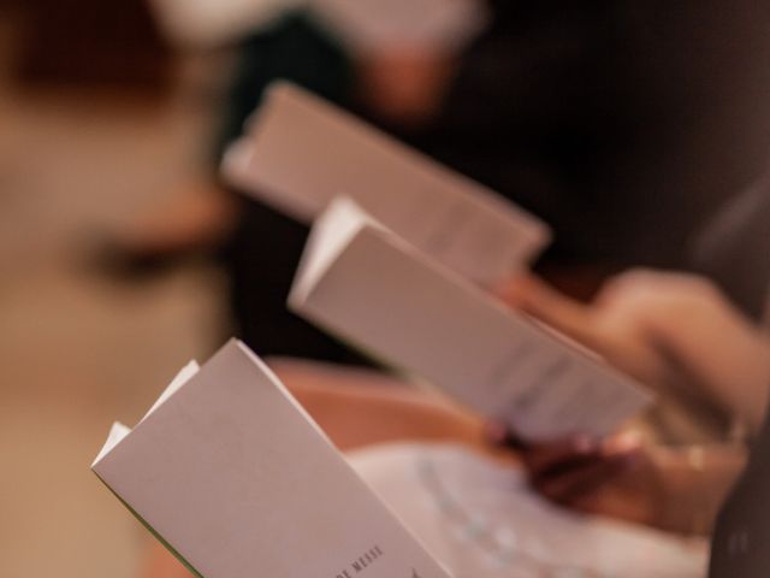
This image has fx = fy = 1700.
- How far apart are the white booklet near column 451, row 332 and the spot at column 264, row 381 in real space, point to point? A rough figure will do. Say it as you would aloud.
- one hundred ninety-six millimetres
- Say the depth of the white booklet near column 451, row 332. A rough figure will do. Say it as you would aloud.
- nine hundred thirty-two millimetres
- i need the depth for the spot at column 248, row 390
A rough figure will do. Say it as you would aloud.
- seven hundred fifty-seven millimetres
- Looking at this photo, would you say the spot at column 401, row 466 is nearer to the camera than the spot at column 264, row 381? Answer yes or no.
- no
- How long would a straight line from the spot at column 248, row 390 to the spot at column 260, row 396 be? A rough figure will do. Say it as you would aloud.
- six millimetres
- Need depth of the spot at column 260, row 396 from the camera. A rough figure will do. Say it as you would aloud.
- seven hundred fifty-nine millimetres
